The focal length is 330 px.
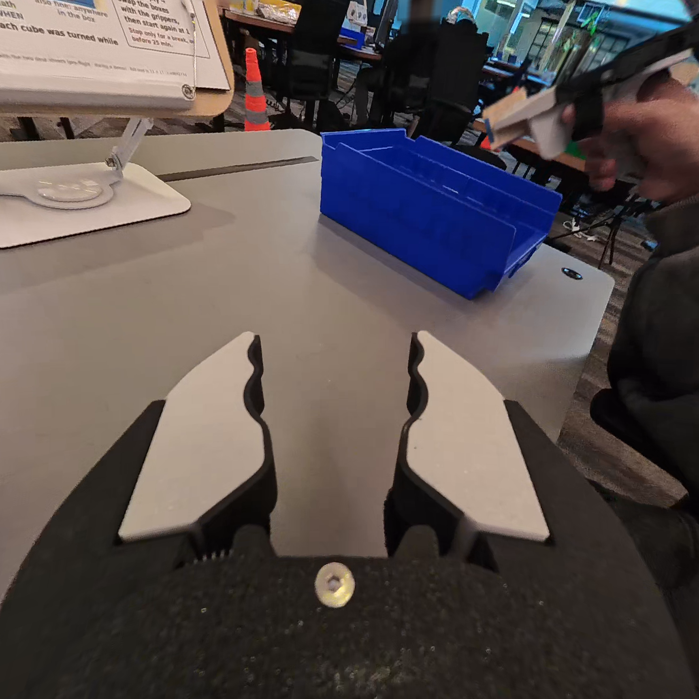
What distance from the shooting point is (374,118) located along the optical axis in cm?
353.6

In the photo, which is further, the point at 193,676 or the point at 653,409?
the point at 653,409

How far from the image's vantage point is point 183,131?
8.790 ft

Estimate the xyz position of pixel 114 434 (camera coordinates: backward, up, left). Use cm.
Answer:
(-20.6, -5.6, 15.4)

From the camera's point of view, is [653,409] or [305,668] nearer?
[305,668]

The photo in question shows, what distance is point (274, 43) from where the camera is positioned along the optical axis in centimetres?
258.5

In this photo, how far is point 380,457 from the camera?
23.8cm

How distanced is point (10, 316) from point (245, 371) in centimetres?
28.1

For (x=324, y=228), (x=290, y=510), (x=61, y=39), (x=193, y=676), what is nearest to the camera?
(x=193, y=676)

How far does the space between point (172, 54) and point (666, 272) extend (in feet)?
1.635

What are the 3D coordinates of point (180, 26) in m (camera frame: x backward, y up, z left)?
(-0.323, 0.317, 0.167)

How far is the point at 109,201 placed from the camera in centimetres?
39.0

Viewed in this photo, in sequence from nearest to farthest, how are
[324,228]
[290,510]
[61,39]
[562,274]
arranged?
[290,510], [61,39], [324,228], [562,274]

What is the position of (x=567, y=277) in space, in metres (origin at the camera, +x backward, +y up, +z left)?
(-0.538, 0.114, -0.347)

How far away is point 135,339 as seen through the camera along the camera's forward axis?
262mm

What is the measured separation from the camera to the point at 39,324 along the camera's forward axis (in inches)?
9.89

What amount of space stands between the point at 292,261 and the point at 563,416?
12.97 inches

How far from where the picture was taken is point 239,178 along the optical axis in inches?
20.96

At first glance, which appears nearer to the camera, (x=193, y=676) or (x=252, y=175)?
(x=193, y=676)

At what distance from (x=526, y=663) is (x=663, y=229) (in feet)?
1.297

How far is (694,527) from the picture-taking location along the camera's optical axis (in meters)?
0.313

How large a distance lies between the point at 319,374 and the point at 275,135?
67.8cm

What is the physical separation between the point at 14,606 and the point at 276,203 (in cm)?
51.9
